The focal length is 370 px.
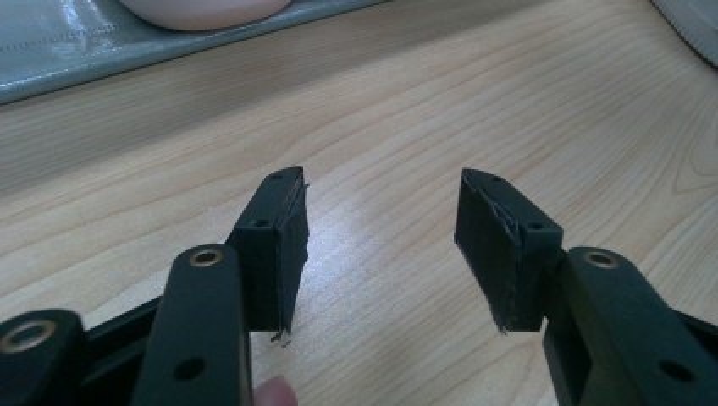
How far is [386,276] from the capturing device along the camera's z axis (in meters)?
0.146

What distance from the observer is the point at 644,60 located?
0.274 meters

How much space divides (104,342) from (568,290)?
0.085m

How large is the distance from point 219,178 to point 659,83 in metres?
0.304

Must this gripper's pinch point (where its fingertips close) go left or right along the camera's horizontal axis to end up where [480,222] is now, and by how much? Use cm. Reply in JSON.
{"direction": "right", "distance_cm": 2.7}

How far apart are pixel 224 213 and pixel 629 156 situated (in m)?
0.224

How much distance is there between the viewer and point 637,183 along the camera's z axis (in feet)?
0.666

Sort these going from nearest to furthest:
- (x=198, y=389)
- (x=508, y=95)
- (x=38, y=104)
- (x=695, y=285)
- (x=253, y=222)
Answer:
(x=198, y=389) → (x=253, y=222) → (x=38, y=104) → (x=695, y=285) → (x=508, y=95)

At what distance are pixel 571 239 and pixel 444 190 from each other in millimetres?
65

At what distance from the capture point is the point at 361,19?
0.227 m

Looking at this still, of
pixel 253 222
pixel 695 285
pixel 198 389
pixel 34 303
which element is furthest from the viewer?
pixel 695 285

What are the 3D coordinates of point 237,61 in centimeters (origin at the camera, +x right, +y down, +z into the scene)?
(-6.2, -7.3, 18.8)

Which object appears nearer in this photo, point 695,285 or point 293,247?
point 293,247

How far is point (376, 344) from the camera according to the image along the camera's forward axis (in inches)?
5.19

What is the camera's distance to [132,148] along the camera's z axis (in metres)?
0.152

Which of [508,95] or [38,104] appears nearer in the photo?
[38,104]

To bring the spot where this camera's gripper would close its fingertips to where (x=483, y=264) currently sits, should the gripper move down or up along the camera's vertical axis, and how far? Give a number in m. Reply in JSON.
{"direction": "down", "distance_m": 0.020}

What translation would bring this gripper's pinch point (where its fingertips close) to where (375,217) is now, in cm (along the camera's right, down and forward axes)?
(0.2, 1.1, 5.1)

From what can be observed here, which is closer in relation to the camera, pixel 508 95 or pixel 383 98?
pixel 383 98

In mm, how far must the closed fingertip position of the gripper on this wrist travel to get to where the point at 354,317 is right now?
55

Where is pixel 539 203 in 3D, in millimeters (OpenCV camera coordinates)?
(89, 0, 181)

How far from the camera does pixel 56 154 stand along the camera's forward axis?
0.471ft

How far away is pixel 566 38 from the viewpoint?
0.267 m

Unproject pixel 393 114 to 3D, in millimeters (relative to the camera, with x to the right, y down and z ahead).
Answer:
(18, -47, 192)

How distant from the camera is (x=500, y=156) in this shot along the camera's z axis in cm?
19.2

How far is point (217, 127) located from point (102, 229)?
0.062 metres

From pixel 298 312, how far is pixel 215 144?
0.082 m
